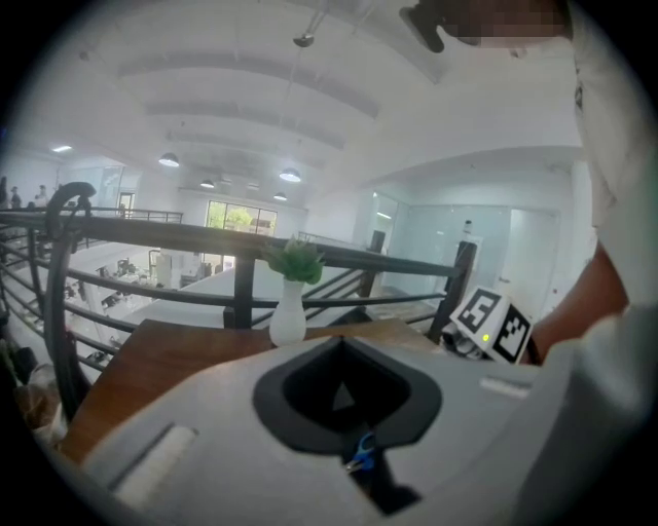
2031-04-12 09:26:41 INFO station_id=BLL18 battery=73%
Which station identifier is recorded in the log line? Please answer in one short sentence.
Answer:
The recorded station identifier is BLL18.
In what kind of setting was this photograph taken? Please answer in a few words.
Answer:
Upper level of a bright indoor space
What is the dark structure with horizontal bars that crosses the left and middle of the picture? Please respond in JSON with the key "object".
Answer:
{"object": "railing"}
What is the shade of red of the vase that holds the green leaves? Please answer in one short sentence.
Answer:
The vase holding the green leaves is white, not red.
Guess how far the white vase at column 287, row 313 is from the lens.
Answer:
Approximately 1.3 ft.
